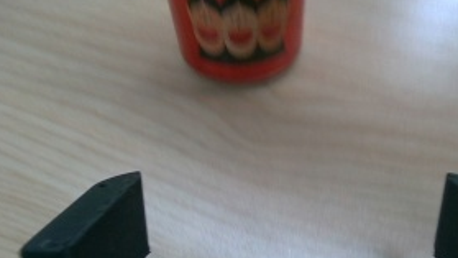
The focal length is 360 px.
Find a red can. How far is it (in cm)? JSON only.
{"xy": [237, 10], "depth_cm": 12.8}
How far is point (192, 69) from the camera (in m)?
0.165
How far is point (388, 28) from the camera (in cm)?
17.9
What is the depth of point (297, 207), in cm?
12.7
